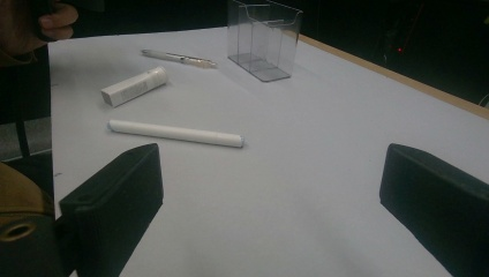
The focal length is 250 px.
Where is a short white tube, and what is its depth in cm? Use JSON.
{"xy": [197, 135], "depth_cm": 25.9}
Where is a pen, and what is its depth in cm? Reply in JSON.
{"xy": [204, 64], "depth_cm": 42.7}
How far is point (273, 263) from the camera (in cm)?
16.8
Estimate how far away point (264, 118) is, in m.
0.312
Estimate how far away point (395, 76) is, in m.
0.500
